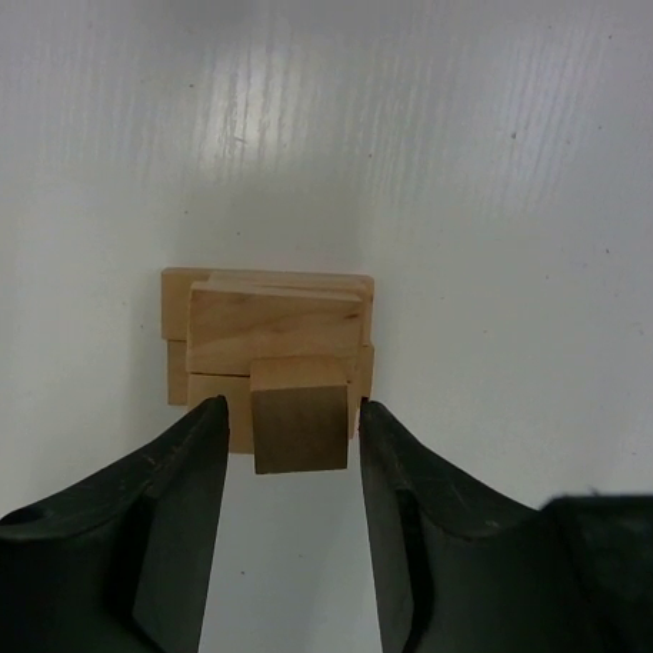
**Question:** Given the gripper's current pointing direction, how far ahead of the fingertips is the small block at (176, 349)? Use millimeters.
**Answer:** Still 46 mm.

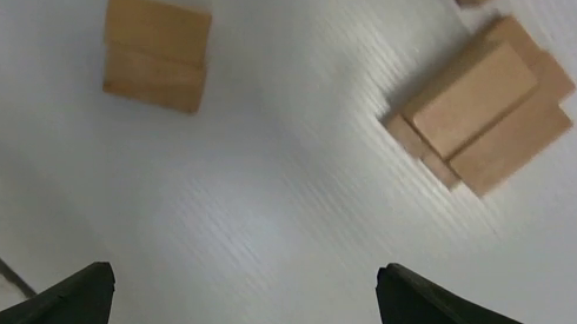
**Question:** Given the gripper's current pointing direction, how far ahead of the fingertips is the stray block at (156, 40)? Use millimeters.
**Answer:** Still 129 mm.

